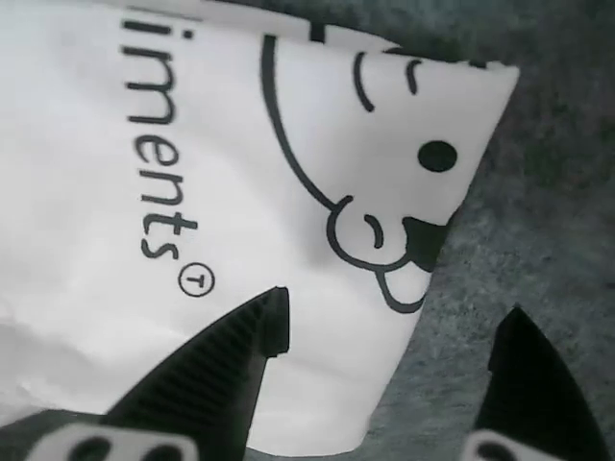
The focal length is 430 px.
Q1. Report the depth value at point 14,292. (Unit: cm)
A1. 15.8 cm

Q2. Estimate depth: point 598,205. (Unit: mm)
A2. 152 mm

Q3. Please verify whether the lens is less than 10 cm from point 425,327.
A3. no

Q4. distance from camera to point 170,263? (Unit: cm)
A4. 15.3 cm

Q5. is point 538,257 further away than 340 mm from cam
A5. no

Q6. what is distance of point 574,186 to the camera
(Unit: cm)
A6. 14.9 cm

